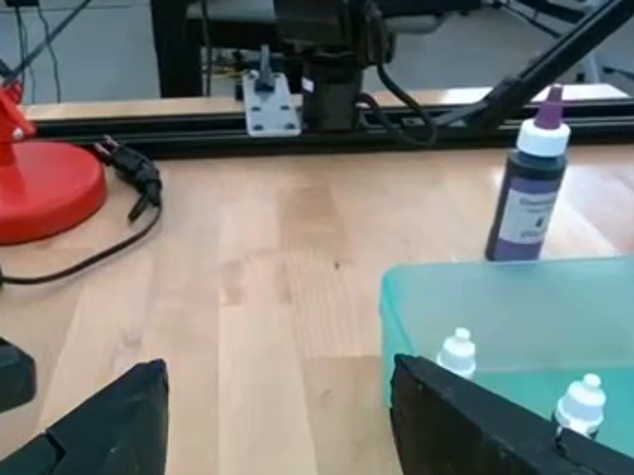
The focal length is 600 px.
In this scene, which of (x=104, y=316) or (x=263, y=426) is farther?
(x=104, y=316)

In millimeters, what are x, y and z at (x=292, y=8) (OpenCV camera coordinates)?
(-23, -193, 518)

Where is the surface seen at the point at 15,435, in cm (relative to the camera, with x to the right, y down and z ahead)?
(-15.1, 9.9, 27.6)

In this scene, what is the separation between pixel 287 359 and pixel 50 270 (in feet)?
0.609

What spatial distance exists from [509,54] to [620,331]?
3.005 meters

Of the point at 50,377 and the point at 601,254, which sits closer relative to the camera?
the point at 50,377

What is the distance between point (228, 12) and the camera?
0.849 meters

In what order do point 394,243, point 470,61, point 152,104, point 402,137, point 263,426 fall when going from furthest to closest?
point 470,61 > point 152,104 > point 402,137 > point 394,243 > point 263,426

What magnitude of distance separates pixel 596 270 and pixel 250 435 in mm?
190

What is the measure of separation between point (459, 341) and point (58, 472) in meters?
0.248

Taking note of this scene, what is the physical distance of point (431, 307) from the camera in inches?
12.29

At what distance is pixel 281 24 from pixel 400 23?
0.294m

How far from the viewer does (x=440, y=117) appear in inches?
23.96

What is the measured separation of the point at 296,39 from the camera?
0.539 meters

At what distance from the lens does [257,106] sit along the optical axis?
61.9 centimetres

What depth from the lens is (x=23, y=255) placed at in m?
0.411

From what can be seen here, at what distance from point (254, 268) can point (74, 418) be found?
0.338m

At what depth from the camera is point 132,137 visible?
22.16 inches

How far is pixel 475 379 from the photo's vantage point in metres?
0.333

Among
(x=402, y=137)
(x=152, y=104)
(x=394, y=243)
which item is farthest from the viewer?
(x=152, y=104)

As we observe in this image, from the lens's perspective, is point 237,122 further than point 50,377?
Yes

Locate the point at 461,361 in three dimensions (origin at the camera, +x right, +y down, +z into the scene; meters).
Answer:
(0.065, 0.058, 0.288)

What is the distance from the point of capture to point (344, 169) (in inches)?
21.83
